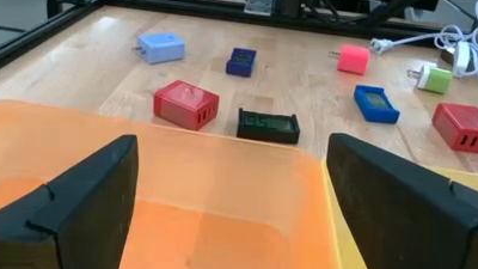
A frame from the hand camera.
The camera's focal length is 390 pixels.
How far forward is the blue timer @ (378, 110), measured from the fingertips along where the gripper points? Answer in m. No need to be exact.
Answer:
0.30
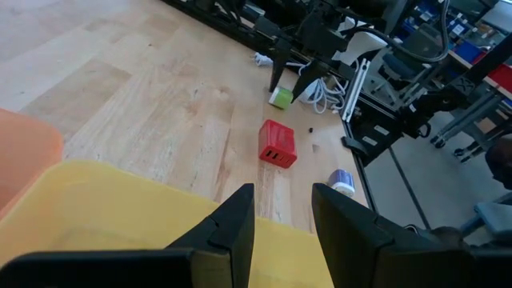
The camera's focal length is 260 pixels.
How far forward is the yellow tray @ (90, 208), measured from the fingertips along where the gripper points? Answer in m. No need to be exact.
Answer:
0.05
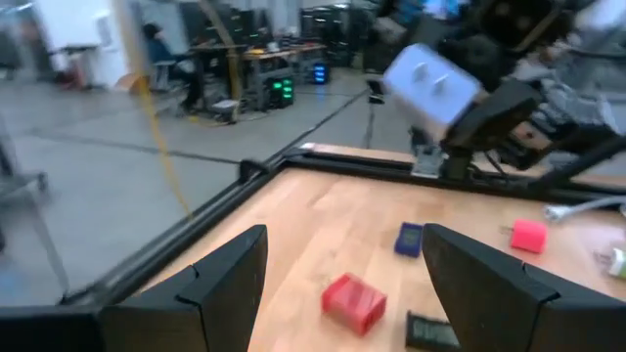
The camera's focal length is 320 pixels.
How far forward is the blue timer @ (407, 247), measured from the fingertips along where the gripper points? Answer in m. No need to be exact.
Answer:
0.28
